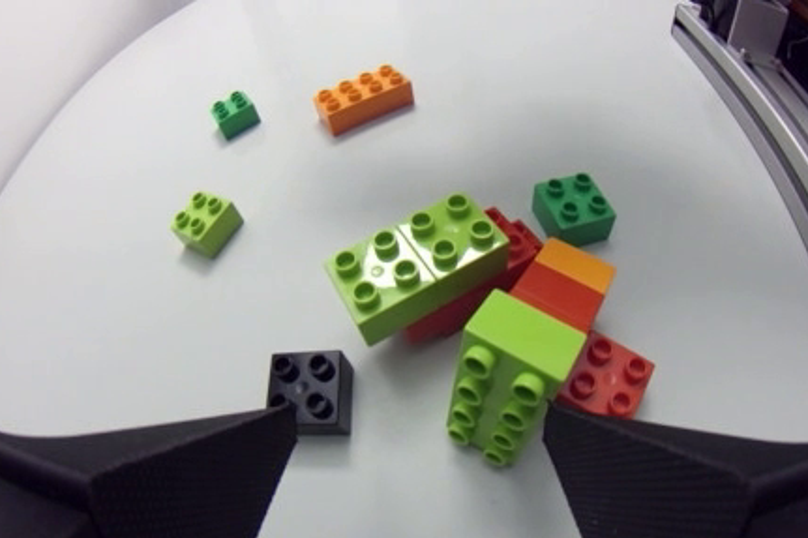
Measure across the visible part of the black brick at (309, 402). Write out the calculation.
True size ≈ 3.3 cm
Endpoints: (308, 434), (312, 351)
Size in the image = √((312 - 308)² + (434 - 351)²) = 83 px
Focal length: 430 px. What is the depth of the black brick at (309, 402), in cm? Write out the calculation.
Distance = focal length · true size / size in the image = 430 · 3.3 / 83 = 17.1 cm
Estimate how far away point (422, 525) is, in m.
0.149
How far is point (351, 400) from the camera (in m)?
0.178
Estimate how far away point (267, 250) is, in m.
0.226
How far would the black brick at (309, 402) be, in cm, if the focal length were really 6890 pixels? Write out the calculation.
Distance = focal length · true size / size in the image = 6890 · 3.3 / 83 = 273.9 cm
